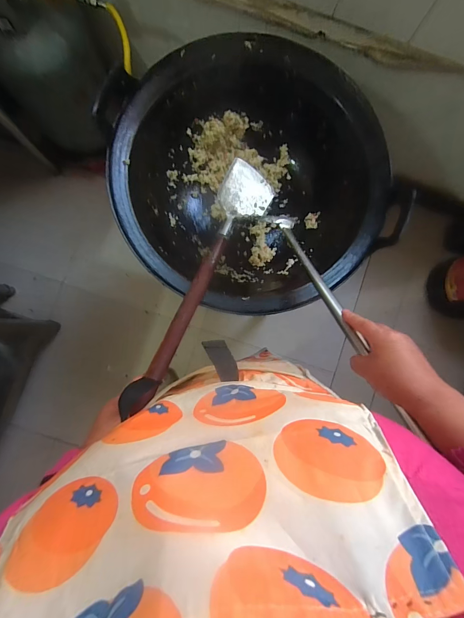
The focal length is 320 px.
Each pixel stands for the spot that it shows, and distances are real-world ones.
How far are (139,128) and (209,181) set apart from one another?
223mm

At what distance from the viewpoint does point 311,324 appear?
1.336 m

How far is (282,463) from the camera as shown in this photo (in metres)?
0.201

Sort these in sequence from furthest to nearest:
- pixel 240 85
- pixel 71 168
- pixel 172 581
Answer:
pixel 71 168 > pixel 240 85 > pixel 172 581

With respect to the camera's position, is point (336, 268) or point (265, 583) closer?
point (265, 583)

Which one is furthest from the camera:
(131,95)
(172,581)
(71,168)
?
(71,168)

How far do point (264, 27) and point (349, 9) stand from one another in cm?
21.2

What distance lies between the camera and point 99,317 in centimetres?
138.3

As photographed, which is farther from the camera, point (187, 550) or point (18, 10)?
point (18, 10)

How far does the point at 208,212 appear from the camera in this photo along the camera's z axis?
869 millimetres

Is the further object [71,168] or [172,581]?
[71,168]

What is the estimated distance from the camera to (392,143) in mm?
1098

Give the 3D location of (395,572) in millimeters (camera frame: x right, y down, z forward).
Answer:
(75, 121, 148)

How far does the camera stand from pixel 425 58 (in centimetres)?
81.1

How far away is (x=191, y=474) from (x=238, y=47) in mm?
825

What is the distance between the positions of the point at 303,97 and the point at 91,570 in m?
0.880

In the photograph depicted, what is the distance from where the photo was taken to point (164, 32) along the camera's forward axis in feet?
3.173

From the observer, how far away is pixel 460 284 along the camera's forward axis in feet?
3.919

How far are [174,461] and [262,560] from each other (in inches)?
3.09

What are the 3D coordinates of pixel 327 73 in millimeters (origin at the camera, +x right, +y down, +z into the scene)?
(203, -503, 688)

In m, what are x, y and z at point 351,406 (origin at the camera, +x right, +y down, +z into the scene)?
(0.095, 0.078, 0.258)

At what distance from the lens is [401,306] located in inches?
53.76

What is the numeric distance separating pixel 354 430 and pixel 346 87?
74.3 centimetres
